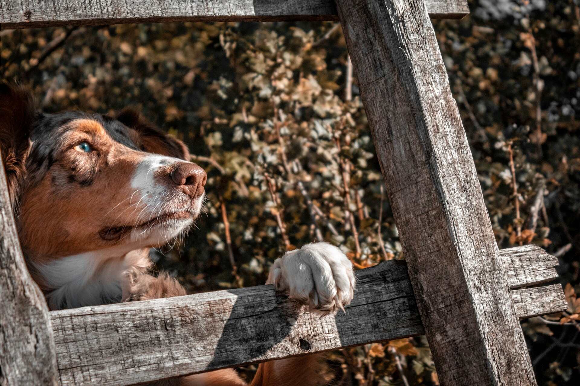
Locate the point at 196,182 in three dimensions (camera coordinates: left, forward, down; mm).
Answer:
(345, 2047, -40)

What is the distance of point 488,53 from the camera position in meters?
4.21

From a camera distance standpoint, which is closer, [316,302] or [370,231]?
[316,302]

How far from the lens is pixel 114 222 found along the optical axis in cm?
208

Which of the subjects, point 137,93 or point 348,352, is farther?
point 137,93

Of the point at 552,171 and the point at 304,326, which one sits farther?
the point at 552,171

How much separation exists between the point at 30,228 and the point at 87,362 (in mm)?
1065

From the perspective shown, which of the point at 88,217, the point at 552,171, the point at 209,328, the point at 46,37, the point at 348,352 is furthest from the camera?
the point at 46,37

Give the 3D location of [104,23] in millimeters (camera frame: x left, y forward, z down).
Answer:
(508, 1518, -465)

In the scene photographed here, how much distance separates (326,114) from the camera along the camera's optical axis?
3.49m

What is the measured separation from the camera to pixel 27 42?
452 centimetres

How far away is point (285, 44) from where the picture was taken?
3729mm

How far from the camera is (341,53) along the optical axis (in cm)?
429

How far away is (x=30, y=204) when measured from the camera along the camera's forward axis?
2.15 m

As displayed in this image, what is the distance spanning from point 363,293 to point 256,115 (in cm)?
198

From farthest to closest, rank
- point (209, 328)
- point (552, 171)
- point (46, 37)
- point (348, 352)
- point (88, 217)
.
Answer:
1. point (46, 37)
2. point (552, 171)
3. point (348, 352)
4. point (88, 217)
5. point (209, 328)

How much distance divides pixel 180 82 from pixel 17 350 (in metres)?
3.56

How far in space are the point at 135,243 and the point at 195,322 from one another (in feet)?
2.73

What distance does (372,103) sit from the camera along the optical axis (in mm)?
1678

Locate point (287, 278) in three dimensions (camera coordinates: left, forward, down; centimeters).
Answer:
(1, 153, 23)

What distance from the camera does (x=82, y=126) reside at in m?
2.30

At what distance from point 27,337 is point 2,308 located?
0.08 metres

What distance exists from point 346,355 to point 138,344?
1772mm
